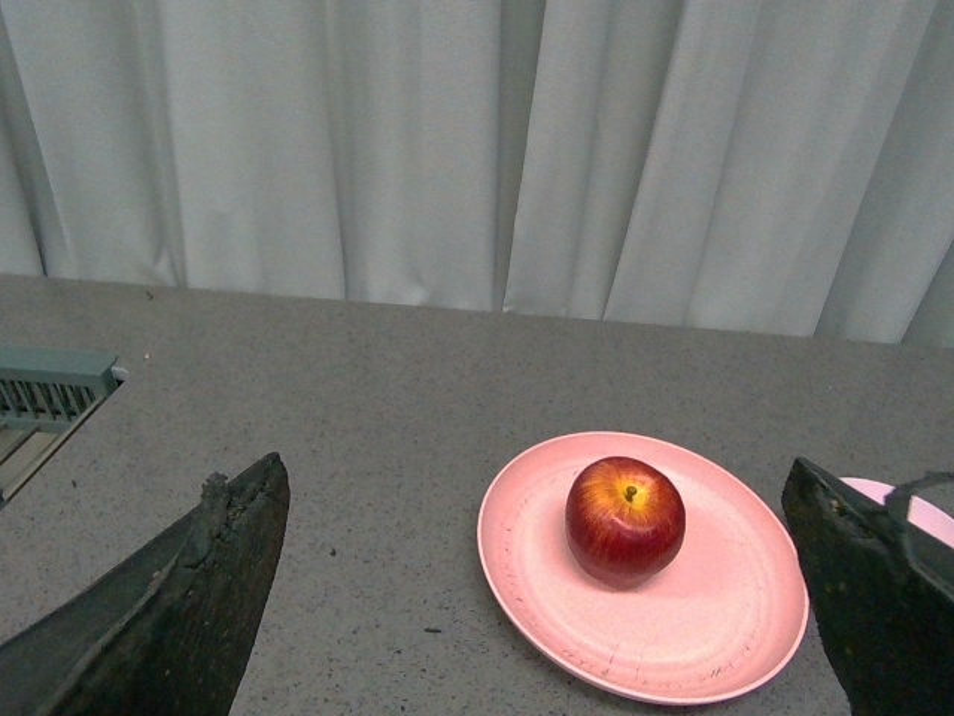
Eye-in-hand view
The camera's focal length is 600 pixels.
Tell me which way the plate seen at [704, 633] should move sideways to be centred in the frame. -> Left
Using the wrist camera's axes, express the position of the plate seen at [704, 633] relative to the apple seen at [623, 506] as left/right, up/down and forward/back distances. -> 53 mm to the right; 83 mm down; 1 mm back
